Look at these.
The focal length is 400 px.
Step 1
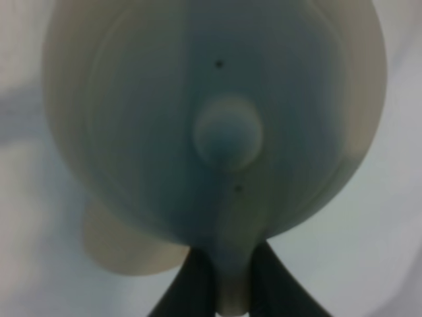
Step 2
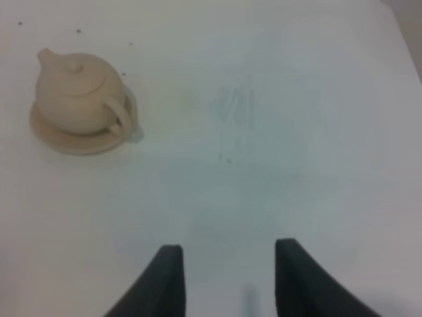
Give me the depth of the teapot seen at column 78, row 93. The depth is 39.8 centimetres.
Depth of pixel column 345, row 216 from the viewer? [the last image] 42.8 centimetres, roughly.
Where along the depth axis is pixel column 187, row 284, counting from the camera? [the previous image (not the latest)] It's roughly 9.2 centimetres from the lens.
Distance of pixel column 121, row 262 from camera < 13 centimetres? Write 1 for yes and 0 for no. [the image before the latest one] 0
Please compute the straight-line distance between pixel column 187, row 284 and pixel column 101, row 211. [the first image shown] My estimate is 14.4 centimetres.
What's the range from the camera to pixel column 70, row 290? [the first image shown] About 25.1 centimetres.
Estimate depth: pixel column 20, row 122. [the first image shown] Maybe 17.3 centimetres.
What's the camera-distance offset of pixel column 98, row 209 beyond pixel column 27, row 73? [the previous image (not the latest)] Approximately 5.9 centimetres.
